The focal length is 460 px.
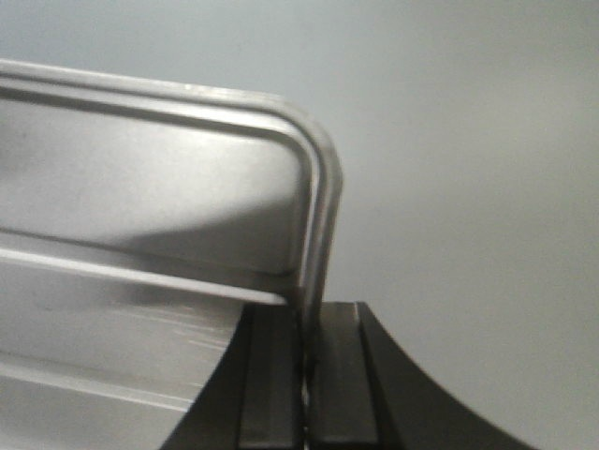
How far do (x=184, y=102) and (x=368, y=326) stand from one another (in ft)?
0.22

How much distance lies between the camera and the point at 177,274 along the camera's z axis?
0.12 meters

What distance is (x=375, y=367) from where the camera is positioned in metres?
0.09

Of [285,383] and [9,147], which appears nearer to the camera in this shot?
[285,383]

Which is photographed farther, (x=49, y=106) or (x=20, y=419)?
(x=20, y=419)

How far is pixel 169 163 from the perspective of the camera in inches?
4.73

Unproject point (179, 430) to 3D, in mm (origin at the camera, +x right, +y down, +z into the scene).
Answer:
(-18, 33, 70)

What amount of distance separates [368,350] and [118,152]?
8.0cm

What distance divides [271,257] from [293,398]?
0.154 ft

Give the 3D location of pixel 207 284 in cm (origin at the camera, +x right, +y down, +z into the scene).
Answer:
(-2.4, 2.0, 12.1)

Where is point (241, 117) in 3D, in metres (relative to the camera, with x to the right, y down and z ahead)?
(-0.014, -0.022, 0.109)

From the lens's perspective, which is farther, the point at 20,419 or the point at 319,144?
the point at 20,419

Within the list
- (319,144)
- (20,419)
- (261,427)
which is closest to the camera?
(261,427)

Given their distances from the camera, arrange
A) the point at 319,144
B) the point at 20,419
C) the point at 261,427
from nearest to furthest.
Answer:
the point at 261,427
the point at 319,144
the point at 20,419

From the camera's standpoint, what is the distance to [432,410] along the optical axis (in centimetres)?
7.3

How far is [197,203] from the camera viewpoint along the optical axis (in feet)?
0.40

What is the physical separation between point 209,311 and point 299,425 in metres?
0.05

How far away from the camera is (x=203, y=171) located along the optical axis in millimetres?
118

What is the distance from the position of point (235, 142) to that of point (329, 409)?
64 mm

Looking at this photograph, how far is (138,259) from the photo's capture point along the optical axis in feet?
0.42

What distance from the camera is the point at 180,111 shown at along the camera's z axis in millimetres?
112

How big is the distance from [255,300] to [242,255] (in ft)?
0.05

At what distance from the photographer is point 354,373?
0.09 m
